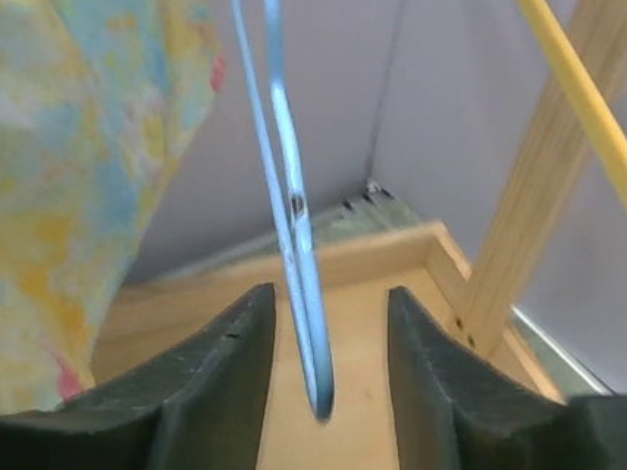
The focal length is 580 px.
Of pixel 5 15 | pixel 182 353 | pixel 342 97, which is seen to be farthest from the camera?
pixel 342 97

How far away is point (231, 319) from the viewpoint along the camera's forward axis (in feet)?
0.386

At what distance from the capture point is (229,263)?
0.614 m

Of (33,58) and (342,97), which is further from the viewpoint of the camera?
(342,97)

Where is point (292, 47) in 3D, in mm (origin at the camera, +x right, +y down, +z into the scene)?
(-18, -170, 524)

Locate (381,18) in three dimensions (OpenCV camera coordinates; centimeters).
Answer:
(6.6, -21.2, 56.0)

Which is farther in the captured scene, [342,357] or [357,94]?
[357,94]

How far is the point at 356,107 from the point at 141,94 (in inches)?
15.24

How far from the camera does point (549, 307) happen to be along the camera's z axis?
0.569 meters

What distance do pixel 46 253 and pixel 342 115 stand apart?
453 millimetres

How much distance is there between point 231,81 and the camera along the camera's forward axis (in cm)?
50.9

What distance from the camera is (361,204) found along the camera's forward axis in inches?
27.37

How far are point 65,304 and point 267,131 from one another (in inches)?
15.02

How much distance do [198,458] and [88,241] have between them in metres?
0.170

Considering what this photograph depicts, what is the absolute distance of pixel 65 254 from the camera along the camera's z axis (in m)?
0.219

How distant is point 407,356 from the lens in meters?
0.102

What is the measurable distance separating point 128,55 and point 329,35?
314 mm

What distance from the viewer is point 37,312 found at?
0.198 meters

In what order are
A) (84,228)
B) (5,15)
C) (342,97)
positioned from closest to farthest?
(5,15) → (84,228) → (342,97)

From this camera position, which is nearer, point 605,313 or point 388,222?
point 605,313

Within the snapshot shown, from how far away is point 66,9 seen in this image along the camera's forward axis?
0.701 feet

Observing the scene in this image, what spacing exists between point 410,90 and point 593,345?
31.5 cm

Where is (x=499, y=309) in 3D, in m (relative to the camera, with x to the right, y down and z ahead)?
(0.156, 0.062, 0.476)
